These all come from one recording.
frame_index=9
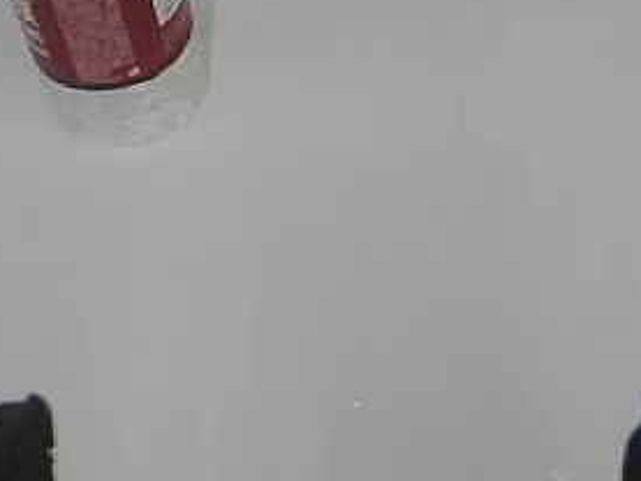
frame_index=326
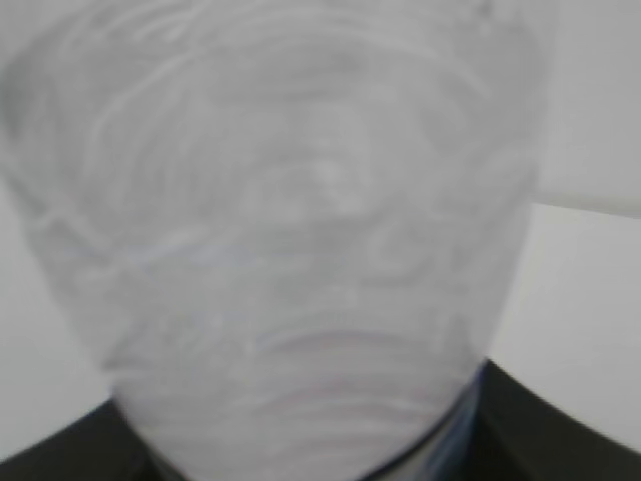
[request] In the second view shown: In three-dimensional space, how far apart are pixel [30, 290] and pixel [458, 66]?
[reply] approximately 12.4 in
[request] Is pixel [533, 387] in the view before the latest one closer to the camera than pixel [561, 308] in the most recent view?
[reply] no
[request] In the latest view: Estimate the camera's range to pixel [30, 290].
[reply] approximately 12.2 in
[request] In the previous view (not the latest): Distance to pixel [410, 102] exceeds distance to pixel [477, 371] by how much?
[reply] approximately 2.9 in
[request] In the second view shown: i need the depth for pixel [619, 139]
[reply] approximately 13.4 in
